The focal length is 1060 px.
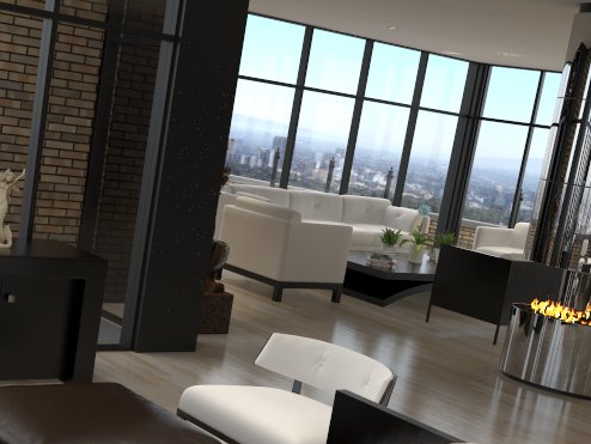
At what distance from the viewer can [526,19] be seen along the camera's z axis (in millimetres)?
9296

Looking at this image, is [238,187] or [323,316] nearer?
[323,316]

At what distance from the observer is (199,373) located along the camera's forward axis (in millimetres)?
6598

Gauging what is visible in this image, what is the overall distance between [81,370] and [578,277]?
12.7ft

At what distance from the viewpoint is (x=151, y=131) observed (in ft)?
22.2

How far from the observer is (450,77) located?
14.3 m

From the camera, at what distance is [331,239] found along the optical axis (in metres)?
10.0

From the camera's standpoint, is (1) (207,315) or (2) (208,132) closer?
(2) (208,132)

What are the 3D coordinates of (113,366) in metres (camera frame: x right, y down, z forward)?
(-1.12, 0.89, 6.40)

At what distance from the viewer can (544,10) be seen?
337 inches

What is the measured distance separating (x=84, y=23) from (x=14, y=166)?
940 millimetres

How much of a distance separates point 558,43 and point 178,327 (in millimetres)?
5584

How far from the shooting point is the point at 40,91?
6.21 meters

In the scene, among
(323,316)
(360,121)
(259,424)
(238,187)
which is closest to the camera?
(259,424)

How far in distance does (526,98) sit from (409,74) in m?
1.68

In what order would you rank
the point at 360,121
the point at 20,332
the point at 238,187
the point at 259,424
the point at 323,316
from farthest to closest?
the point at 360,121, the point at 238,187, the point at 323,316, the point at 20,332, the point at 259,424

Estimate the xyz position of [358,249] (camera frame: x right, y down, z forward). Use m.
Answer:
(0.72, 0.33, 12.47)

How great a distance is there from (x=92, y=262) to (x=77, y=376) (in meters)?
0.65

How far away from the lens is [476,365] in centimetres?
836

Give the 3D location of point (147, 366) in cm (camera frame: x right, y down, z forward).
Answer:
(-93, 91, 655)

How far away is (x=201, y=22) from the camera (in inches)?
266

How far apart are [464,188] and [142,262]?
857 cm
